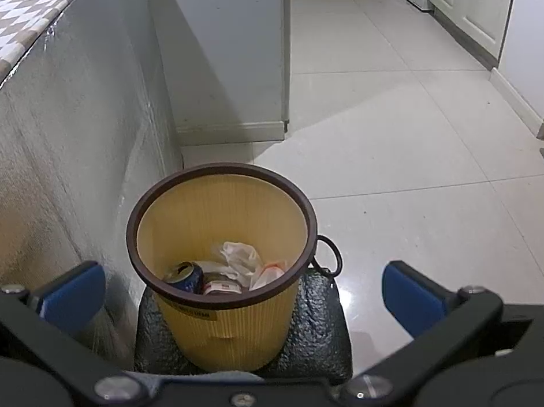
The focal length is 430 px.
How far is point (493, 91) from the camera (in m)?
1.71
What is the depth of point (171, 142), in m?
1.25
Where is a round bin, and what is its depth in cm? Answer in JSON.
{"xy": [197, 210], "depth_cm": 65.6}
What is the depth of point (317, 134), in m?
1.52
